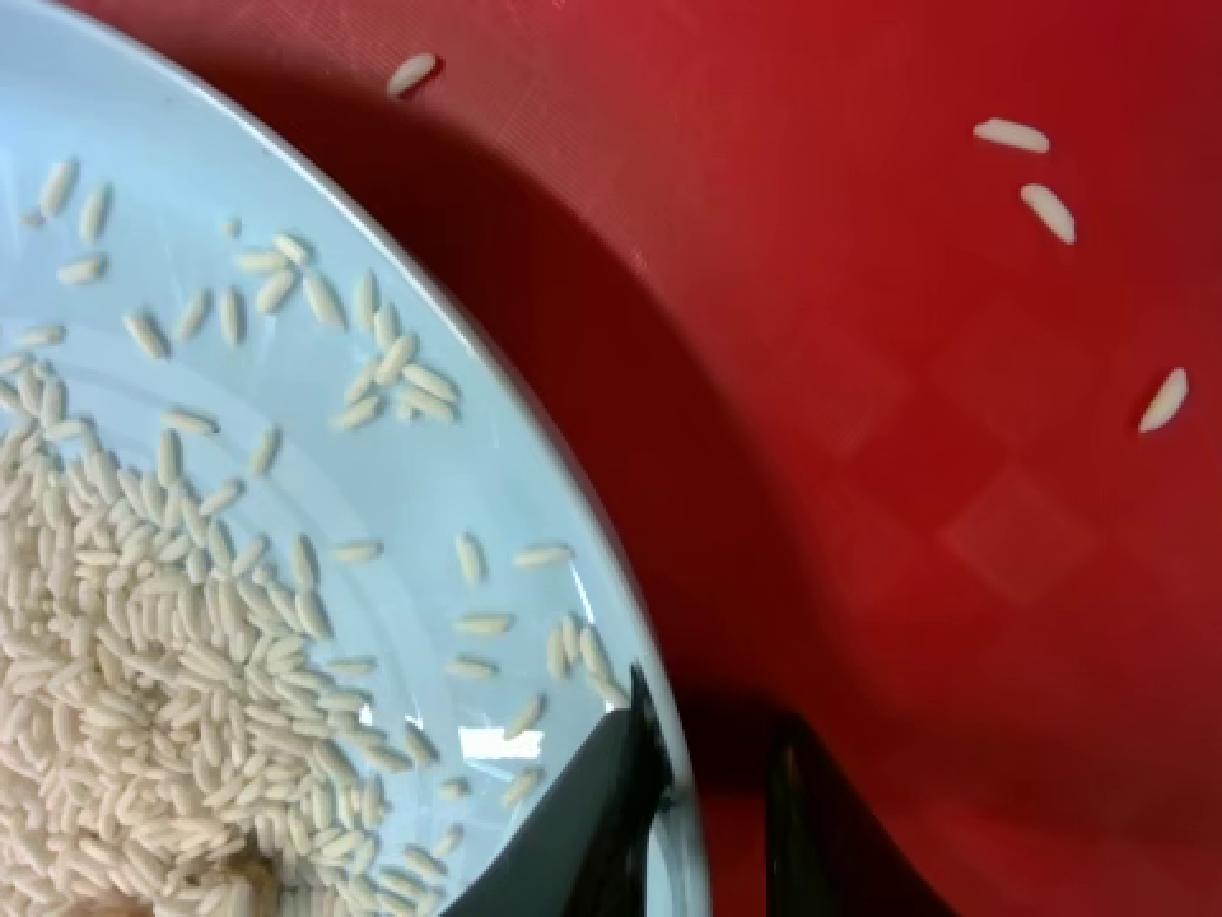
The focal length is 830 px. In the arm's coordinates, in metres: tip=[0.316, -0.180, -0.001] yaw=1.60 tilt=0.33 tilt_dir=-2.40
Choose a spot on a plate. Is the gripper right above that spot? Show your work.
Plate: at (29, 90)
Where the gripper would land: (720, 713)
Gap right in the picture ≈ -0.084 m
Gap up in the picture ≈ 0.074 m
Picture right, in the arm's axes = (cos(yaw), sin(yaw)) = (cos(1.60), sin(1.60)) = (-0.029, 1.000)
Picture up, in the arm's axes = (-sin(yaw), cos(yaw)) = (-1.000, -0.029)
Move = gap right × picture right + gap up × picture up = -0.084 × (-0.029, 1.000) + 0.074 × (-1.000, -0.029) = (-0.072, -0.086) m
Target = tip + move = (0.316, -0.180) + (-0.072, -0.086) = (0.244, -0.266) m
Length of the move = √((-0.072)² + (-0.086)²) = 0.112 m
Lined up (within 0.02 m)? 0.112 ≥ 0.02, so no
